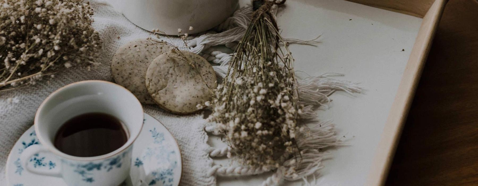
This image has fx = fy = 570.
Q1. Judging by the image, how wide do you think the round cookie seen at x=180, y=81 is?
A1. The width of the round cookie seen at x=180, y=81 is 6.4 centimetres.

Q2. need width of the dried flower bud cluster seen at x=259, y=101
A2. A grasp on the dried flower bud cluster seen at x=259, y=101 requires a jaw opening of about 7.6 centimetres.

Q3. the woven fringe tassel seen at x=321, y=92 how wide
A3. The real width of the woven fringe tassel seen at x=321, y=92 is roughly 3.0 centimetres.

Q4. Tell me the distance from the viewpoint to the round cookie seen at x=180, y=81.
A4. In camera coordinates, the round cookie seen at x=180, y=81 has a depth of 51.7 centimetres.

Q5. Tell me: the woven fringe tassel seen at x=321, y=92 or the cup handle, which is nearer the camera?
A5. Weighing the woven fringe tassel seen at x=321, y=92 against the cup handle for camera distance, the nearer is the cup handle.

